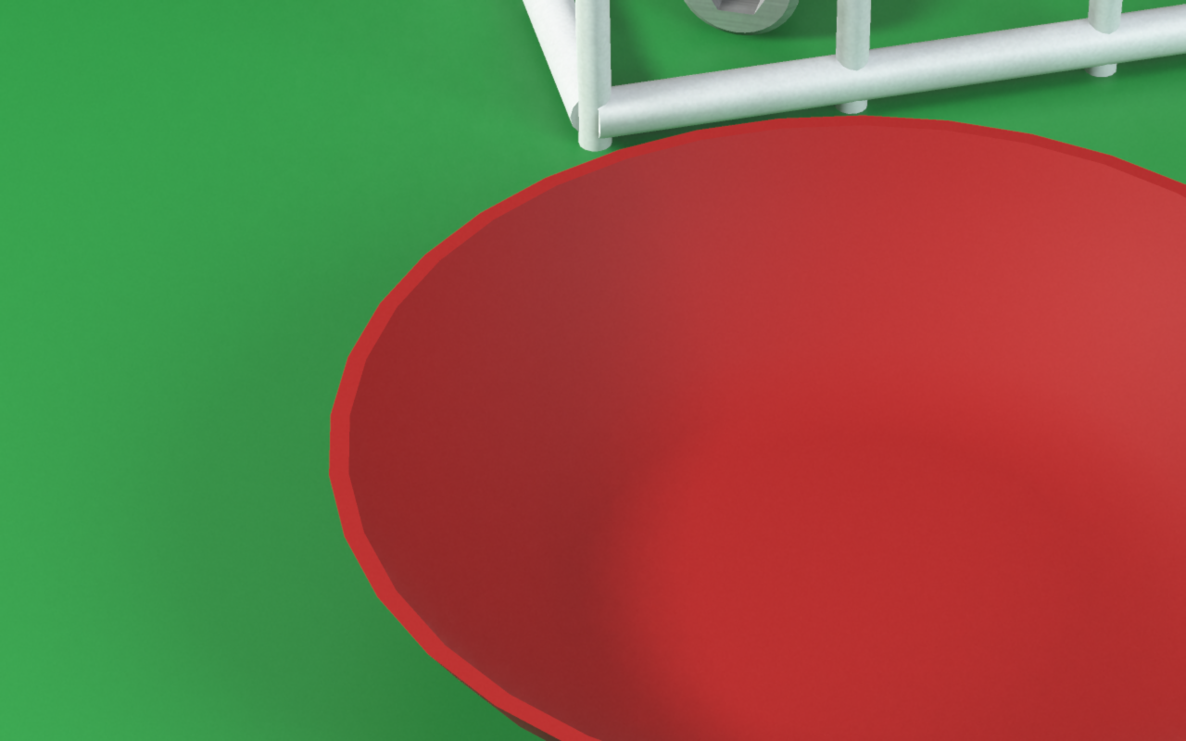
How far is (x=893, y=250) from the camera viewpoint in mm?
610

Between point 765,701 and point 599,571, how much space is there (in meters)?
0.040

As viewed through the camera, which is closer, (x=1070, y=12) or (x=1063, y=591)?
(x=1063, y=591)

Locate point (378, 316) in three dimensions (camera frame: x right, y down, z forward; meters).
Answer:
(-0.034, -0.009, 0.571)

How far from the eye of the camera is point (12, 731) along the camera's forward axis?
549 millimetres

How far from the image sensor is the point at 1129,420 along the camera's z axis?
588 millimetres

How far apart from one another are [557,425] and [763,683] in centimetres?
6.3

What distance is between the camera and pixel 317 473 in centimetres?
59.6

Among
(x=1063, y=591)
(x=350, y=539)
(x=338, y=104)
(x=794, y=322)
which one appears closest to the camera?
(x=350, y=539)

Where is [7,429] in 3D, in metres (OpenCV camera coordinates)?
(-0.099, 0.010, 0.607)

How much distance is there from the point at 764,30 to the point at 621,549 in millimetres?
156

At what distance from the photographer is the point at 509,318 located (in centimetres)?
59.0

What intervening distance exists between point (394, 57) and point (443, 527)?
16.2cm

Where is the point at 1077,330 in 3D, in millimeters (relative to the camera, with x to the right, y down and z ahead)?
(81, -7, 599)

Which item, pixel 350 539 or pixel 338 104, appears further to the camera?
pixel 338 104

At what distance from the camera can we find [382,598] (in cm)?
51.8

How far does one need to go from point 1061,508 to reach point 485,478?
0.094 metres

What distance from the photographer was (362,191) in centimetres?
66.0

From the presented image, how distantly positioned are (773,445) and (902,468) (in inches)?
0.87

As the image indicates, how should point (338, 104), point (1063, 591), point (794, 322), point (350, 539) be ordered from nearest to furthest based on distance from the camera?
point (350, 539) < point (1063, 591) < point (794, 322) < point (338, 104)

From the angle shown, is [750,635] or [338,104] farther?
[338,104]

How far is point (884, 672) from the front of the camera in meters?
0.550

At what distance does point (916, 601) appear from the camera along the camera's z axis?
22.16 inches
